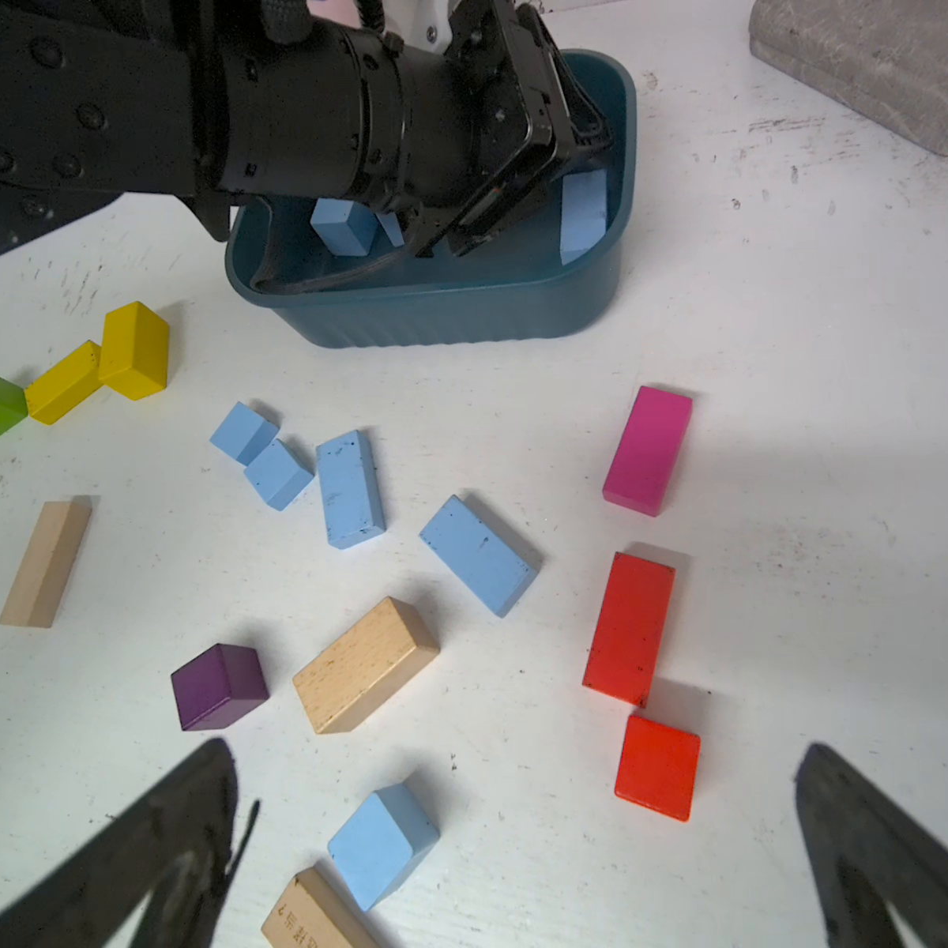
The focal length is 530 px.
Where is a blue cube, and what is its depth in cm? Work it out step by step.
Location: (383, 844)
Endpoints: (350, 818), (411, 872)
Apparent span = sqrt((411 - 350)^2 + (872 - 818)^2) = 81 px
True span: about 3.3 cm
Depth = focal length * true span / apparent span = 530 * 3.3 / 81 = 21.6 cm
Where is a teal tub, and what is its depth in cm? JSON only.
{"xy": [438, 316], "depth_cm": 30.7}
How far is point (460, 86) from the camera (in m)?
0.231
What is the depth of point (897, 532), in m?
0.247
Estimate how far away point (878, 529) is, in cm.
24.9
